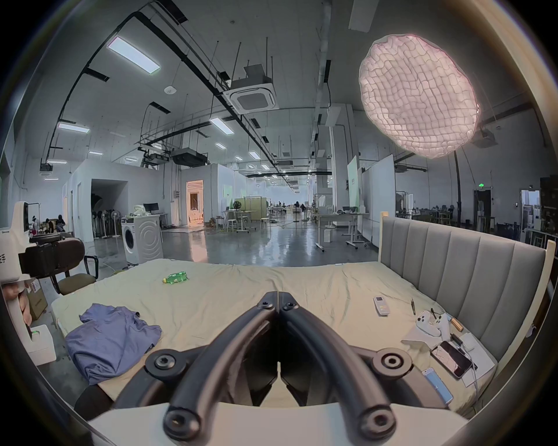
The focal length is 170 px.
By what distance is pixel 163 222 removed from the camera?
255.75 inches

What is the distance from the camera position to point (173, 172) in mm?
6584

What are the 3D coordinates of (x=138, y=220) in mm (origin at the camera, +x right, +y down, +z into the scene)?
(-2312, -46, 2077)

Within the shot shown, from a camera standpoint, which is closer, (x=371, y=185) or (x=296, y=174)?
(x=371, y=185)

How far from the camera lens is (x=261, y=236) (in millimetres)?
5061

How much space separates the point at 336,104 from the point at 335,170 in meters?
2.865

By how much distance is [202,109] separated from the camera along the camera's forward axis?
482.1cm

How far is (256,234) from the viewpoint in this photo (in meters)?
5.291

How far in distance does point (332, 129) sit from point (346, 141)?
74.2 centimetres

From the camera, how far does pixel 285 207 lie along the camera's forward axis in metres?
7.269

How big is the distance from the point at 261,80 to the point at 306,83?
9.357ft

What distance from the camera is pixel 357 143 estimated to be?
18.096ft

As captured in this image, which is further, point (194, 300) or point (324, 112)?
point (324, 112)

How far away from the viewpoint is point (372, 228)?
3367 millimetres

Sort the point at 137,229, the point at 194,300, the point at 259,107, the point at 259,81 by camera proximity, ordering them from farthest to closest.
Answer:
1. the point at 259,107
2. the point at 259,81
3. the point at 137,229
4. the point at 194,300

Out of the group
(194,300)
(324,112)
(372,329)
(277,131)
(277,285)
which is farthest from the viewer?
(277,131)

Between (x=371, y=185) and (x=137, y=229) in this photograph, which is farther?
(x=371, y=185)

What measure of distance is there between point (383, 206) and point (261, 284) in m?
2.894

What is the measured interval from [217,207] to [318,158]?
509.8 centimetres

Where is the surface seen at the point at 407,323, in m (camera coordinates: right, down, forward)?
(0.492, 0.386, 0.426)

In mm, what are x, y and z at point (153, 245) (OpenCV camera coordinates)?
(-2232, 388, 2362)

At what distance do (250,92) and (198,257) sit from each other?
11.584ft

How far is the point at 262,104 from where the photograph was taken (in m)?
3.129
